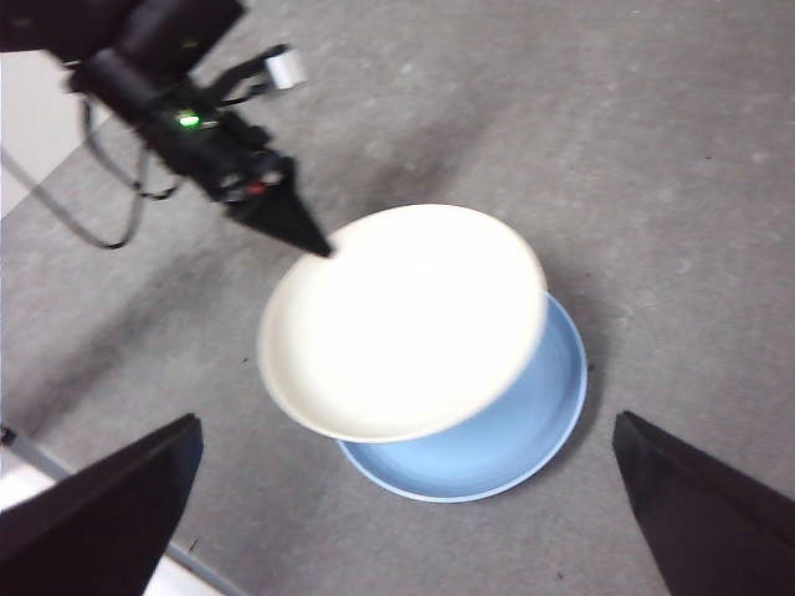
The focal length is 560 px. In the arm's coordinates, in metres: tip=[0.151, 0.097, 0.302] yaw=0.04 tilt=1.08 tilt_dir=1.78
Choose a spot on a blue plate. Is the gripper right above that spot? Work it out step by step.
Blue plate: at (476, 460)
Spot straight below the gripper: below the image
Offset right in the image ≈ -0.033 m
Offset up in the image ≈ 0.108 m
Image right, in the arm's axes = (cos(yaw), sin(yaw)) = (cos(0.04), sin(0.04)) = (0.999, 0.040)
Image up, in the arm's axes = (-sin(yaw), cos(yaw)) = (-0.040, 0.999)
Move = offset right · image right + offset up · image up = -0.033 · (0.999, 0.040) + 0.108 · (-0.040, 0.999) = (-0.037, 0.107) m
Goal = tip + move = (0.151, 0.097) + (-0.037, 0.107) = (0.114, 0.204) m
Length of the move = √((-0.037)² + 0.107²) = 0.113 m
Lined up (within 0.02 m)? 0.113 ≥ 0.02, so no
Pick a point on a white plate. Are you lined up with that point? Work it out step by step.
White plate: at (395, 335)
Spot straight below the gripper: below the image
Offset right in the image ≈ -0.070 m
Offset up in the image ≈ 0.171 m
Image right, in the arm's axes = (cos(yaw), sin(yaw)) = (cos(0.04), sin(0.04)) = (0.999, 0.040)
Image up, in the arm's axes = (-sin(yaw), cos(yaw)) = (-0.040, 0.999)
Move = offset right · image right + offset up · image up = -0.070 · (0.999, 0.040) + 0.171 · (-0.040, 0.999) = (-0.077, 0.168) m
Goal = tip + move = (0.151, 0.097) + (-0.077, 0.168) = (0.074, 0.265) m
Length of the move = √((-0.077)² + 0.168²) = 0.185 m
Lined up (within 0.02 m)? 0.185 ≥ 0.02, so no
